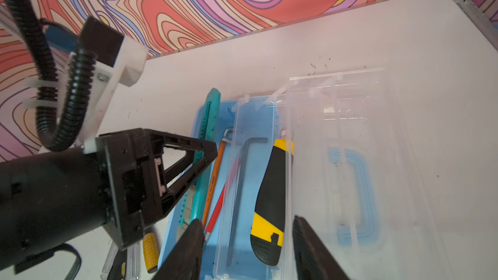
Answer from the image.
Find the true width of the yellow-and-black knife. (Unit: millimeters) Answer in a sentence.
For the yellow-and-black knife, the width is 36 mm.
what is distance of the yellow-and-black knife to the camera
(Unit: millimeters) Answer in a sentence.
In camera coordinates, the yellow-and-black knife has a depth of 247 mm.
